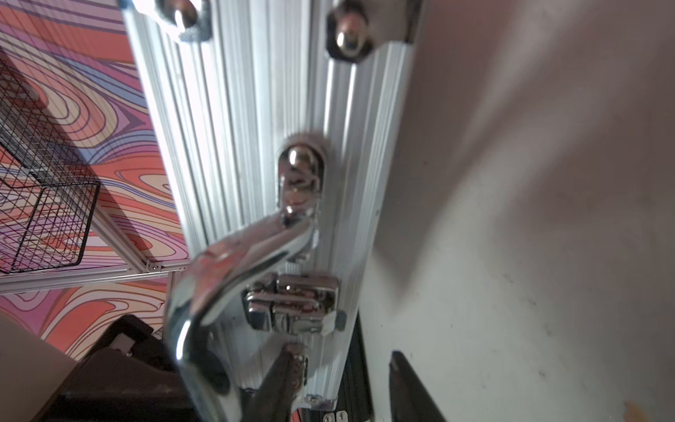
**Question:** What's the camera depth reading for point (377, 386), in cm?
**Answer:** ~26 centimetres

**Question:** Please estimate how far point (371, 354) lies from point (460, 334). Measure in cm.
**Answer:** ~15 centimetres

**Question:** Estimate depth: point (371, 354). Measure in cm.
**Answer:** ~27 centimetres

**Question:** I need to know which is nearer the camera, point (665, 288) or point (524, 147).
**Answer:** point (665, 288)

**Question:** How far is point (591, 211) from where the picture was taken, in cm?
**Answer:** ~8 centimetres

**Question:** How far apart, point to point, are point (665, 288) and point (377, 386), in cm?
**Answer:** ~24 centimetres

**Question:** is the camera less than 40 centimetres away from point (460, 334)
**Answer:** yes

**Question:** How far off is point (464, 407) from whoever took this picture, in cm?
**Answer:** ~14 centimetres

